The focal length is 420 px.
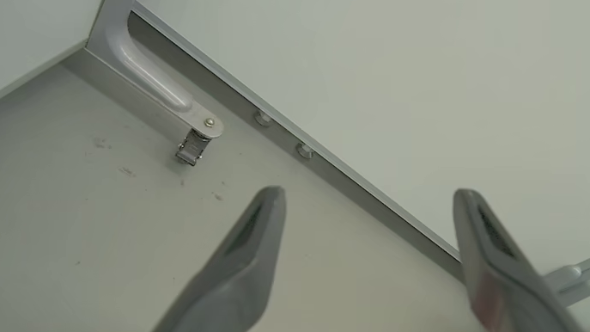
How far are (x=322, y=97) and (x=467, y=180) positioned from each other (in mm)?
297

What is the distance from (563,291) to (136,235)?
2.744 ft

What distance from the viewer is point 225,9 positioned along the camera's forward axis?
0.649 m

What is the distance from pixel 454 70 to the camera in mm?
602

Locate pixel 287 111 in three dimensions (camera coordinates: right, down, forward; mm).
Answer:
(-10, -94, 731)

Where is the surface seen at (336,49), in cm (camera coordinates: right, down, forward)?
(6.5, -17.7, 63.6)

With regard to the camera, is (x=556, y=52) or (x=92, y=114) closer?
(x=556, y=52)

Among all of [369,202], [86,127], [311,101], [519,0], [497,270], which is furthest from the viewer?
[369,202]

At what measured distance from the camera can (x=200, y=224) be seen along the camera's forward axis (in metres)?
0.626

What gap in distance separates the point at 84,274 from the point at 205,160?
251 mm

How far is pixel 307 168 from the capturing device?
32.55 inches

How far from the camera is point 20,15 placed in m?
0.416

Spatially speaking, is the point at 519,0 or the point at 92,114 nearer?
the point at 519,0

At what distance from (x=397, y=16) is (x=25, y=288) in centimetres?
55.3

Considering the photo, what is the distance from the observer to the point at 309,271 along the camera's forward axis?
0.686 m

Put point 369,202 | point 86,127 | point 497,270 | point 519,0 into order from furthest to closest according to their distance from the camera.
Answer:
point 369,202
point 86,127
point 519,0
point 497,270

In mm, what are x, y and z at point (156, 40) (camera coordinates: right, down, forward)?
(-232, -214, 762)

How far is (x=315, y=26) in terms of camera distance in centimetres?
62.3

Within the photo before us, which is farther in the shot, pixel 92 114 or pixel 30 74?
pixel 92 114

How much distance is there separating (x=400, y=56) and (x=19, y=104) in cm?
51.2

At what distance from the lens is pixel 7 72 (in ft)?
1.528

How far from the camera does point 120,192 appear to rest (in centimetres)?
58.5

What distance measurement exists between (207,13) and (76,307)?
43.5cm
